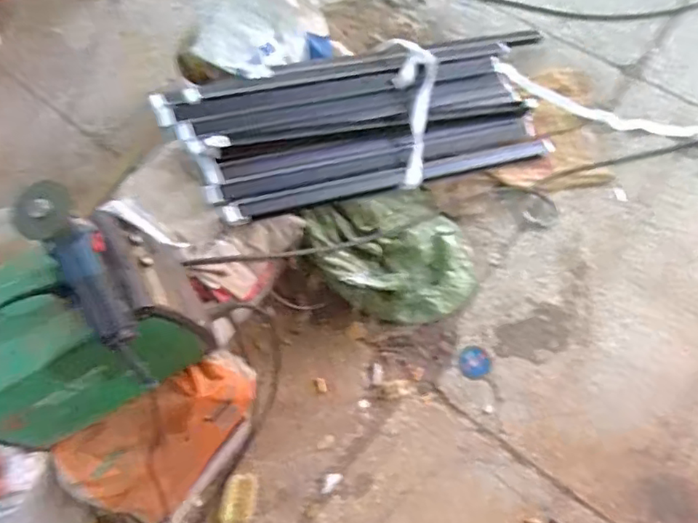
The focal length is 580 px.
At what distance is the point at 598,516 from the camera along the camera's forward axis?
127.7 centimetres

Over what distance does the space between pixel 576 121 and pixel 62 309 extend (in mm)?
1511

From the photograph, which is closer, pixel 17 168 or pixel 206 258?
pixel 206 258

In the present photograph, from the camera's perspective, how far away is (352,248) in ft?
4.771

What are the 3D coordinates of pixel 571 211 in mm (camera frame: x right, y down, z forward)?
(631, -141, 1635)

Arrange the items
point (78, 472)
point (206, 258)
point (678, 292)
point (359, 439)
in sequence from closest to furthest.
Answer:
point (78, 472) < point (206, 258) < point (359, 439) < point (678, 292)

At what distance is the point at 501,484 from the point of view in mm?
1325

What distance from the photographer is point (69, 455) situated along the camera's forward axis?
1.091m

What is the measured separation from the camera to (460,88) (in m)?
1.678

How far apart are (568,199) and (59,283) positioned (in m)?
1.340

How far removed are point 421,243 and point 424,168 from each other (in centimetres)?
19.8

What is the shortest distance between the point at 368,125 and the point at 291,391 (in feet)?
2.312

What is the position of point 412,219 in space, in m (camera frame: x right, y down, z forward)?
(0.169, -0.111, 1.539)

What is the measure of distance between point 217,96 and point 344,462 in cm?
91.0

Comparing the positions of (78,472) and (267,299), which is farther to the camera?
(267,299)

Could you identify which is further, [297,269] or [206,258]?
[297,269]

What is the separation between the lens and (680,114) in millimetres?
1767

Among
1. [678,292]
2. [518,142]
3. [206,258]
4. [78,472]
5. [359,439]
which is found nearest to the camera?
[78,472]

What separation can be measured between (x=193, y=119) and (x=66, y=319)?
0.583m

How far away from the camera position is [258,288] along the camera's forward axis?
4.355 feet

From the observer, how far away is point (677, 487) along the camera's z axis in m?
1.284

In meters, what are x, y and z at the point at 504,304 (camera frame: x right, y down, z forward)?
(0.406, 0.113, 1.511)

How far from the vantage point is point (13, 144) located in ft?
6.034
